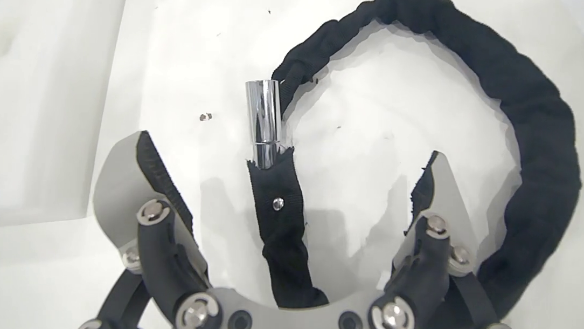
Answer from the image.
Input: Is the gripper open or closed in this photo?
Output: The gripper is open.
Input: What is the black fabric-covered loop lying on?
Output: A white surface
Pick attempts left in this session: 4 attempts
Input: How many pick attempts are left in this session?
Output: There are 4 attempts left.
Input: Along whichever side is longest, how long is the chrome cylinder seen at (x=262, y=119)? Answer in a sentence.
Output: It measures roughly 0.049 m.
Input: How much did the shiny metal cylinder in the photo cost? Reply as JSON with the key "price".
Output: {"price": "can't tell from the photo"}
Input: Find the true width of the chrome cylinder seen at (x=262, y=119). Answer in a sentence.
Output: I'd estimate 0.018 m.
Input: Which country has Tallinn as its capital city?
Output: Tallinn is the capital of Estonia.
